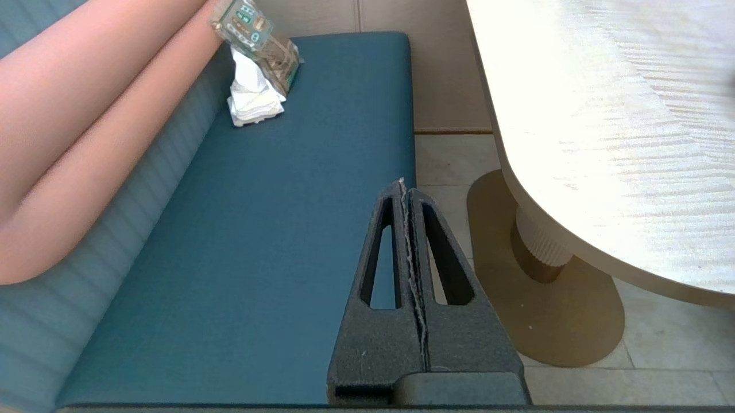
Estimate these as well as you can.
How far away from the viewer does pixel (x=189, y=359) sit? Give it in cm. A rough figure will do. That's 58 cm.
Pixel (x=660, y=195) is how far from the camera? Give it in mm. The camera is 335 mm from pixel (x=660, y=195).
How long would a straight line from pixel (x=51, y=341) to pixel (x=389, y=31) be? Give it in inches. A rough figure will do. Best guess: 50 in.
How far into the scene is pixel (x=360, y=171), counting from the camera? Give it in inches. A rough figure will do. Looks like 33 in.
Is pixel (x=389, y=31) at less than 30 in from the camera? No.
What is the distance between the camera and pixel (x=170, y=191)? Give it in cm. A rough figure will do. Pixel (x=170, y=191) sits about 85 cm away.
